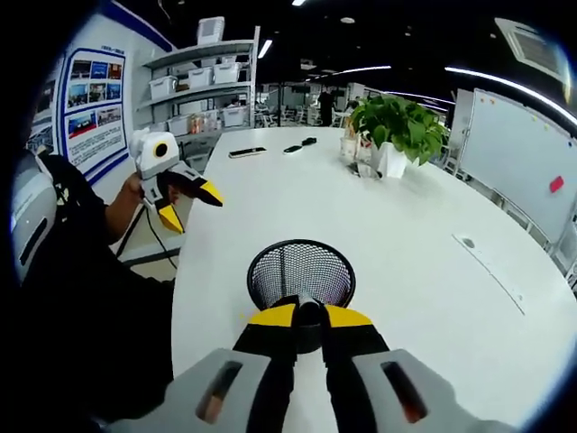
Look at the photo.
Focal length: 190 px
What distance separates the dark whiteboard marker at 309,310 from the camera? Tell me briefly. Approximately 115 mm.
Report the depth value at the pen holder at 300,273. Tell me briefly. 193 mm.
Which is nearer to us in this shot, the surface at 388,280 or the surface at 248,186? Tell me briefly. Pretty sure it's the surface at 388,280.
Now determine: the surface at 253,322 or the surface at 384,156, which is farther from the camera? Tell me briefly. the surface at 384,156
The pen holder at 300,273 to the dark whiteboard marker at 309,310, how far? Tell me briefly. ~79 mm
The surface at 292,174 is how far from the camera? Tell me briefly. 585 mm.
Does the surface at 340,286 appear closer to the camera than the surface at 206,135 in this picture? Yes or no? Yes
